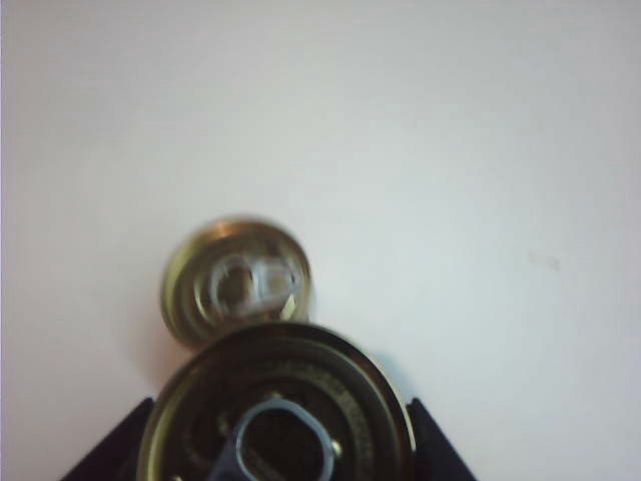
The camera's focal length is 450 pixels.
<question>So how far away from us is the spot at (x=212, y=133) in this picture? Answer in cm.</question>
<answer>Approximately 25.4 cm</answer>
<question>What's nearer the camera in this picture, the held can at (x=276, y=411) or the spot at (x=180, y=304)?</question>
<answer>The held can at (x=276, y=411)</answer>
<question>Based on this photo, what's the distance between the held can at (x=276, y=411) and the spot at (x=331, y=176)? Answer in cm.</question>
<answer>Approximately 15.6 cm</answer>
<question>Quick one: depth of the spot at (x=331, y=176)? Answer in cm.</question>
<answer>Approximately 23.6 cm</answer>
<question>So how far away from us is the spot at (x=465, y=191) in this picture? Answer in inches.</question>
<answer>Approximately 9.0 in</answer>
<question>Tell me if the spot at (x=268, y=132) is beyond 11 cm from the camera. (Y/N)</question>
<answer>Y</answer>
